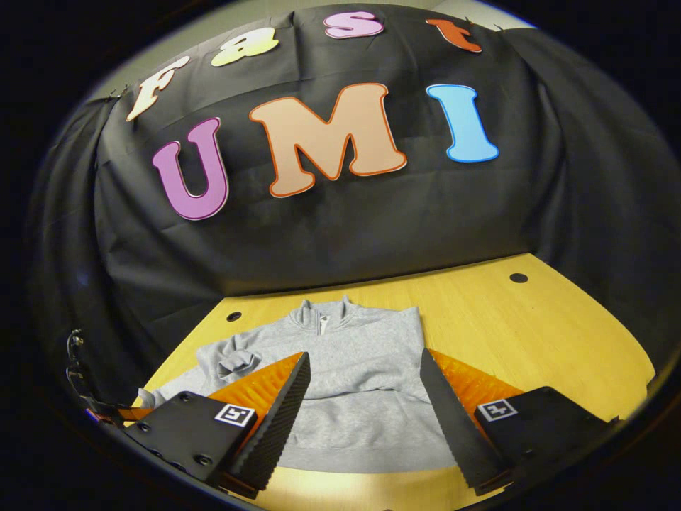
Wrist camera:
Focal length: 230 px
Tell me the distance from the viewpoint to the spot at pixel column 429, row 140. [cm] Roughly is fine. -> Roughly 51 centimetres.
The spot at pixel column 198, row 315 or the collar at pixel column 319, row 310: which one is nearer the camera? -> The collar at pixel column 319, row 310 is nearer the lens.
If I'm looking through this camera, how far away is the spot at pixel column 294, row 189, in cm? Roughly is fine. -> It's 57 centimetres away.
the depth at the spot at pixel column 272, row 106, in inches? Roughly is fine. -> 19 inches or so.
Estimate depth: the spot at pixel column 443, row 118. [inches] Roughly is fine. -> Maybe 19 inches.
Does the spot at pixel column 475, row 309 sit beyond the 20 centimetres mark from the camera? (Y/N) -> Y
